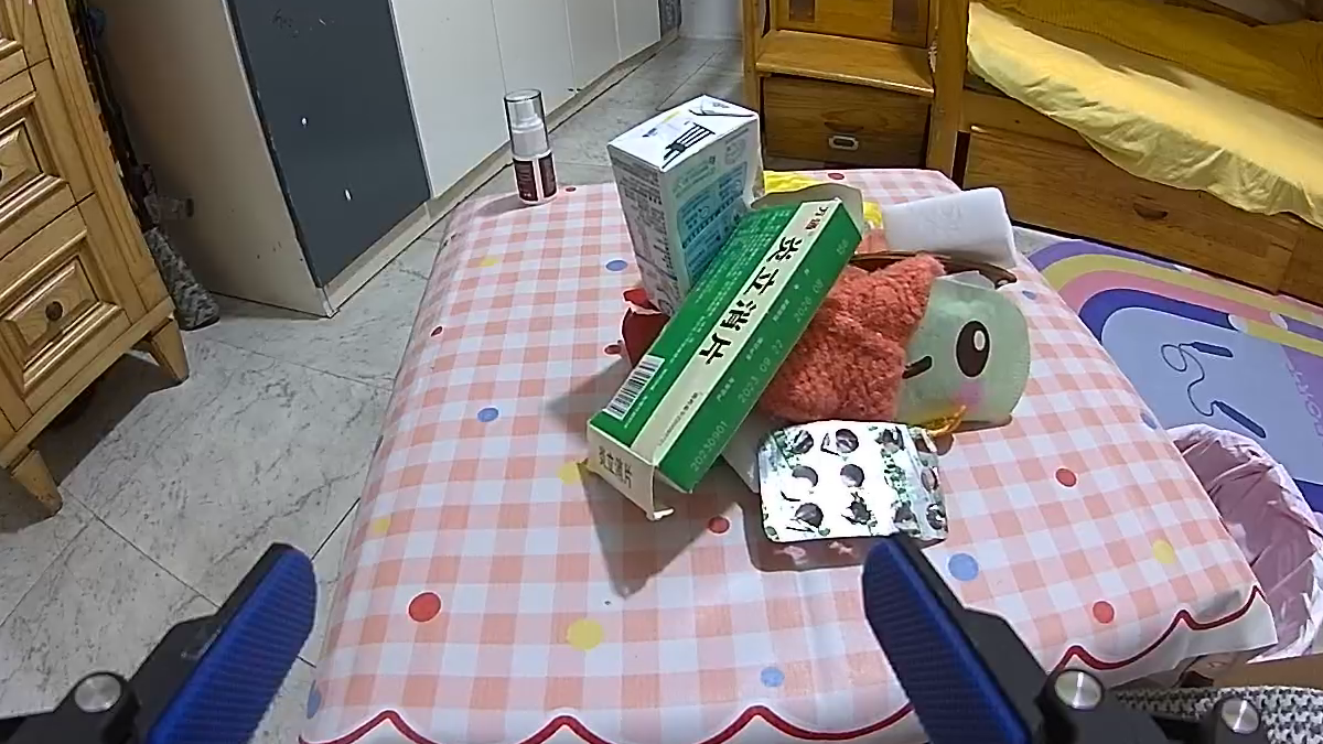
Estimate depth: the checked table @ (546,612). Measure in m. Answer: Roughly 0.273 m from the viewpoint.
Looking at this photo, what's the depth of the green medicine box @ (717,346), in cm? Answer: 27.2 cm.
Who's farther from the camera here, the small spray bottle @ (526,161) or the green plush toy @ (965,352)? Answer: I think the small spray bottle.
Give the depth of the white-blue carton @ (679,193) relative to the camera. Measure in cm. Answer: Maybe 30.0 cm.
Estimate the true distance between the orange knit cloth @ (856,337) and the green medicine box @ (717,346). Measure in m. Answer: It's about 0.072 m.
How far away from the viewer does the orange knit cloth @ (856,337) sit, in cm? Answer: About 29.2 cm from the camera.
